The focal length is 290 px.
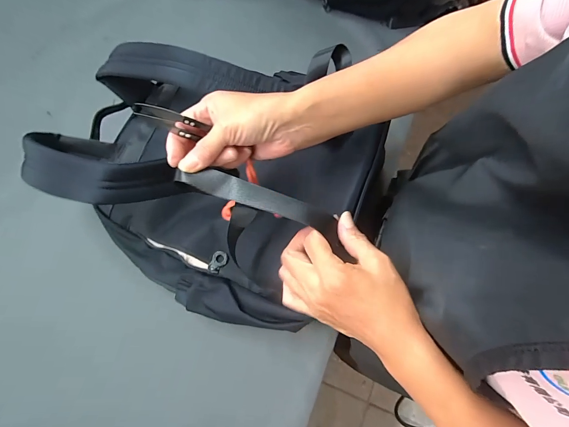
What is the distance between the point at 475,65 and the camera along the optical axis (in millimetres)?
256

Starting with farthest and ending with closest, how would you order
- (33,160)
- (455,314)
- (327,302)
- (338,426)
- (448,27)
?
(338,426) → (33,160) → (448,27) → (327,302) → (455,314)

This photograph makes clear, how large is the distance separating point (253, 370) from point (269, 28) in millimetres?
670

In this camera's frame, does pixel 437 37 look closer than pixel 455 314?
No

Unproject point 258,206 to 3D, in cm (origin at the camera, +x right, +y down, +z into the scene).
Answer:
(-2.2, -0.6, 24.5)

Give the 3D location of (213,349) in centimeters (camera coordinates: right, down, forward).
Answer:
(-11.1, 21.1, 45.3)

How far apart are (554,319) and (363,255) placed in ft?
0.394

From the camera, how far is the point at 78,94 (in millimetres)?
567

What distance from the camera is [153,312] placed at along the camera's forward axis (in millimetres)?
471

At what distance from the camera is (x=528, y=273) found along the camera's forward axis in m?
0.141

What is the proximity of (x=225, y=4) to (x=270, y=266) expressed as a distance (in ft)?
1.818

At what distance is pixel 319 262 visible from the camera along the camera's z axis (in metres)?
0.220

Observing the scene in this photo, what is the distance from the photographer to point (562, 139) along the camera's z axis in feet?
0.416

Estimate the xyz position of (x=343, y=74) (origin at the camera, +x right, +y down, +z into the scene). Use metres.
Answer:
(0.053, -0.124, 0.259)

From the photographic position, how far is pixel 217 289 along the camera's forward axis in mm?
326

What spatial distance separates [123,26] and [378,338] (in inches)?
28.70

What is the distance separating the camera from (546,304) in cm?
12.8

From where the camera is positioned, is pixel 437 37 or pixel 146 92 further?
pixel 146 92

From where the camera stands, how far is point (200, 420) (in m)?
0.386

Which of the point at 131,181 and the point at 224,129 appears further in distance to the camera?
the point at 131,181

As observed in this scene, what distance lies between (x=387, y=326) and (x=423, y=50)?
0.757 feet

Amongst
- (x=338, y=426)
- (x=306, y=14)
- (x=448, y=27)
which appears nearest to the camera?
(x=448, y=27)

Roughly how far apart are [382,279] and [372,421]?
1189 millimetres
